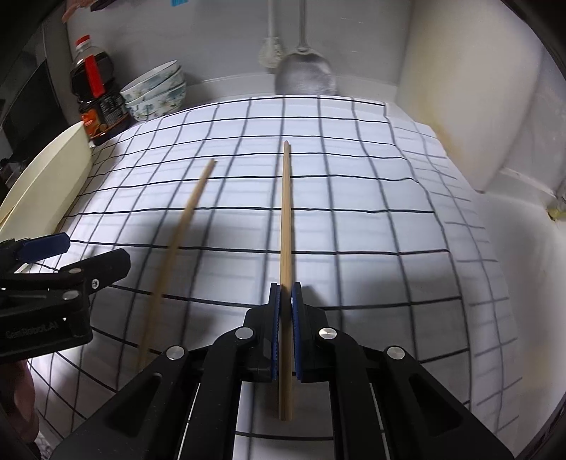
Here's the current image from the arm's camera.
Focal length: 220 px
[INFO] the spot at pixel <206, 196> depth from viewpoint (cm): 18
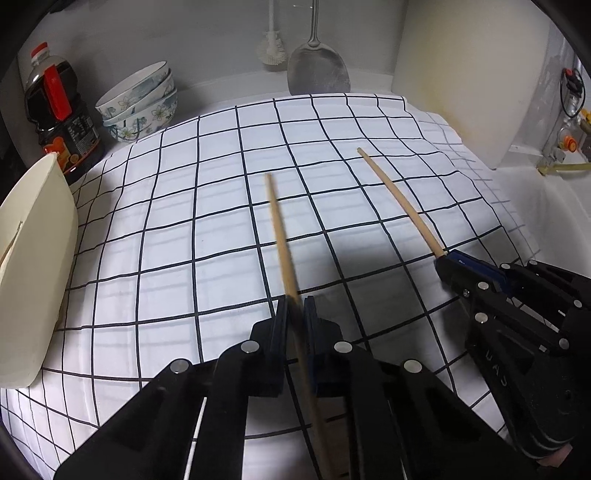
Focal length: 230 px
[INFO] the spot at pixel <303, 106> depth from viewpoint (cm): 24
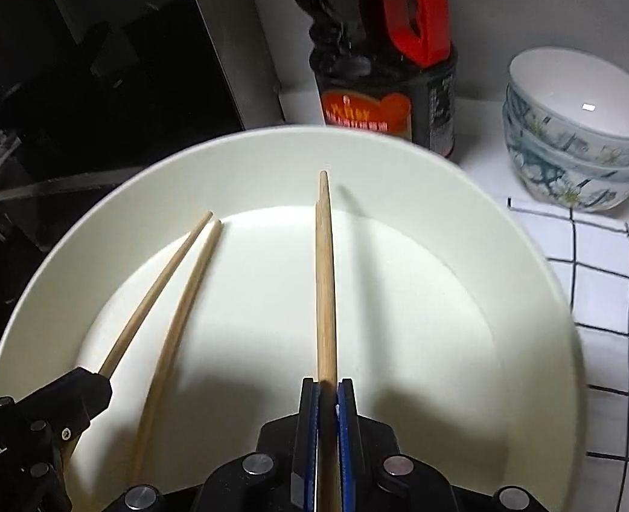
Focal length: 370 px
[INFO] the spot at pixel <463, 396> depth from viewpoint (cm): 15
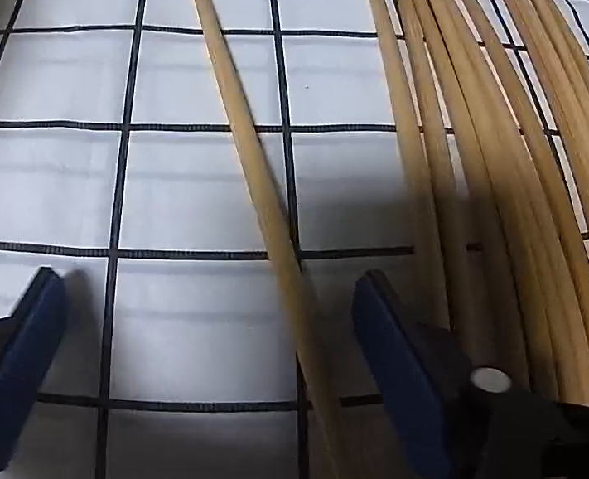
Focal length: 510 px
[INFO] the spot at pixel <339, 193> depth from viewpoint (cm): 14
